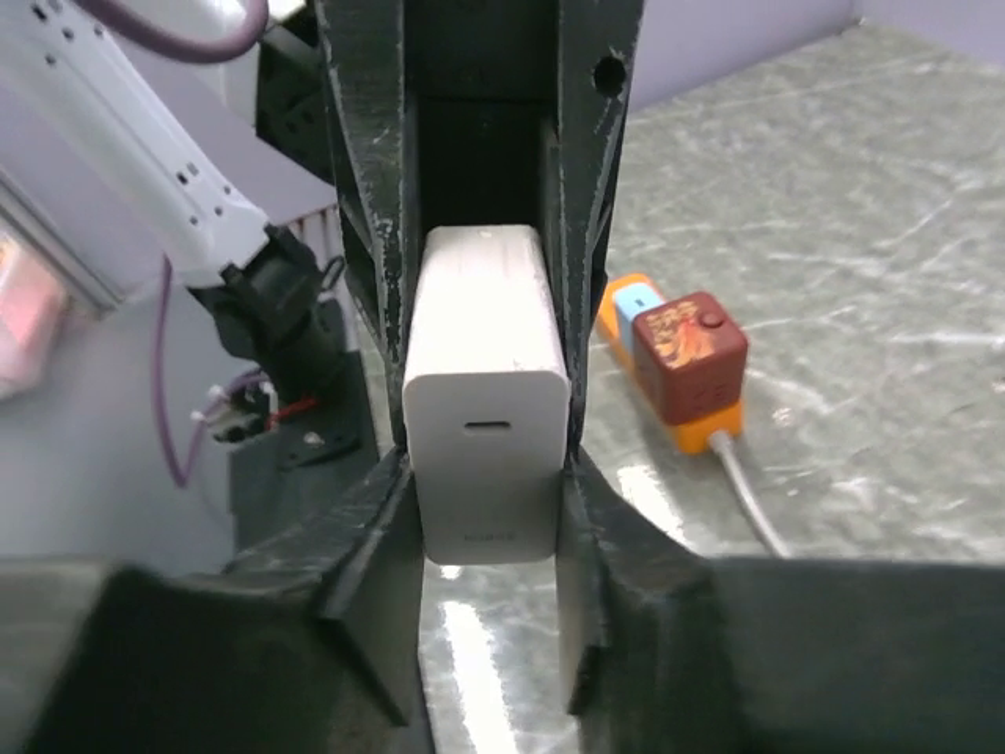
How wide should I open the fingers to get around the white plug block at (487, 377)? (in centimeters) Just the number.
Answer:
2.8
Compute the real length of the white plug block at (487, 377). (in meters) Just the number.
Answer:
0.075
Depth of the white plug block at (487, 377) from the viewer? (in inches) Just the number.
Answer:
4.1
